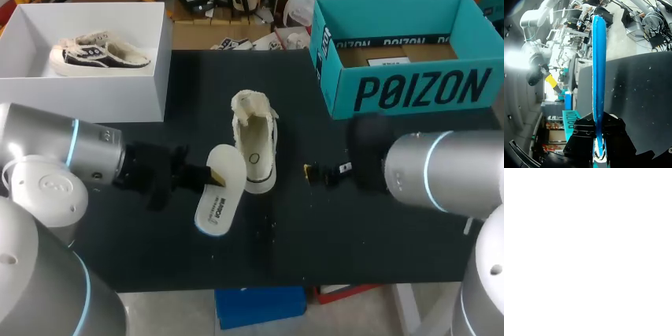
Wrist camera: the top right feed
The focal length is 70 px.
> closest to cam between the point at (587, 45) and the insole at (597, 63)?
the insole at (597, 63)
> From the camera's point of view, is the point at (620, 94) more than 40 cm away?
no
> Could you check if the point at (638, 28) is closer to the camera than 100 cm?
yes
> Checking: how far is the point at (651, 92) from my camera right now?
11.1 cm
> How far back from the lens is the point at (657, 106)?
9.2 cm
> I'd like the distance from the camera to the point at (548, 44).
110.4 cm
